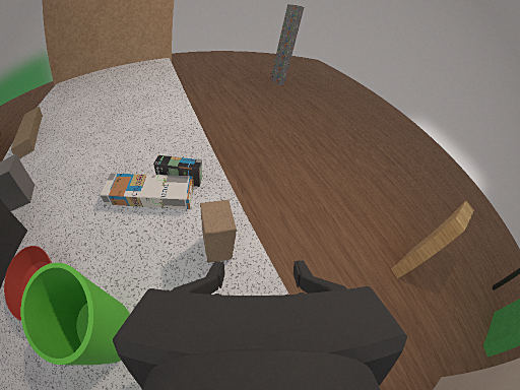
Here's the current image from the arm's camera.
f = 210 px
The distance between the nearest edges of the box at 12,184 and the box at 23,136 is 4.7 inches.
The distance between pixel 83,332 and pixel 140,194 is 6.9 inches.
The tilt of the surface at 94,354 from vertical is 1°.
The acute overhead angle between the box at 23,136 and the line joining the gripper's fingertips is 49°.
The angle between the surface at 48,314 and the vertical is 1°.
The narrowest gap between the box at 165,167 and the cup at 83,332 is 6.6 inches.
